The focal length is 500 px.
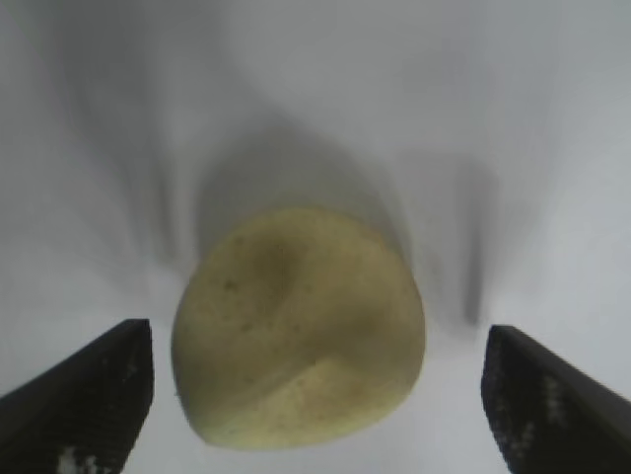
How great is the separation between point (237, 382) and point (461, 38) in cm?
9.3

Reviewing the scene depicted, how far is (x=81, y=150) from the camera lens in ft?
0.450

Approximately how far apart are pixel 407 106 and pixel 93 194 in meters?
0.088

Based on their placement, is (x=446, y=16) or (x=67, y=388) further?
(x=446, y=16)

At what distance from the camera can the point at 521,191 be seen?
12.6cm

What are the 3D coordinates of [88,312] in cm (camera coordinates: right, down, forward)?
(-6.7, 2.5, 14.8)

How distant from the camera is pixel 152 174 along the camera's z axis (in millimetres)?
136

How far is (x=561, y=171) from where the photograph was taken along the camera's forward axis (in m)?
0.124

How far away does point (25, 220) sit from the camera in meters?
0.145

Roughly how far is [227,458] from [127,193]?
0.083 metres

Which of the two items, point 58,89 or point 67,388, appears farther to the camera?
point 58,89

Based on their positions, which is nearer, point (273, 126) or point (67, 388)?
point (67, 388)

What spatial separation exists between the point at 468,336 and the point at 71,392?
96 mm

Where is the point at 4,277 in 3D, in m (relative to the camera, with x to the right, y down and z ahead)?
(-0.092, 0.015, 0.149)

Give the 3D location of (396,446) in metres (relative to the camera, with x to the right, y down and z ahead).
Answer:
(0.022, 0.063, 0.144)

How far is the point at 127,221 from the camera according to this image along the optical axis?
0.460 feet

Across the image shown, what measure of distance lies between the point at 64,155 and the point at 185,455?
94 mm

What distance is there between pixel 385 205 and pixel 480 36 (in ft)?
0.150

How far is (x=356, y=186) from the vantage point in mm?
130

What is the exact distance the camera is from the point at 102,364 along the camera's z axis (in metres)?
0.095

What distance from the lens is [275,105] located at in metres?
0.129
